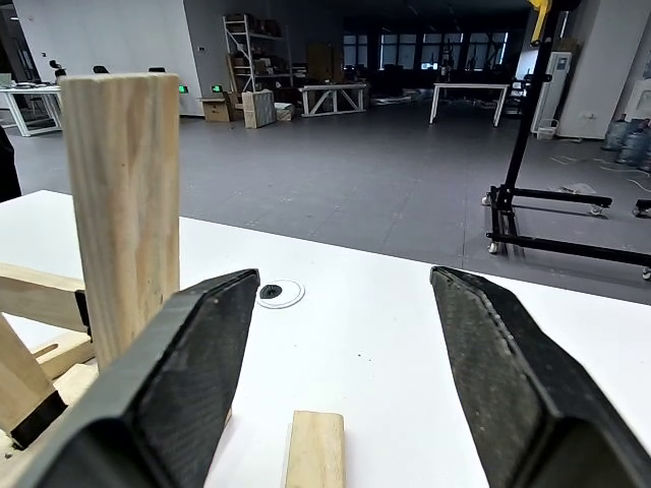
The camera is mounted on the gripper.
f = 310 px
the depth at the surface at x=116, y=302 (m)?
0.130
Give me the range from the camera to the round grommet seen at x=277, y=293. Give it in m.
0.378
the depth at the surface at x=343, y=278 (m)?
0.401
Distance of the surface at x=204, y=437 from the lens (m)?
0.068
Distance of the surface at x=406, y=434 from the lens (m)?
0.228
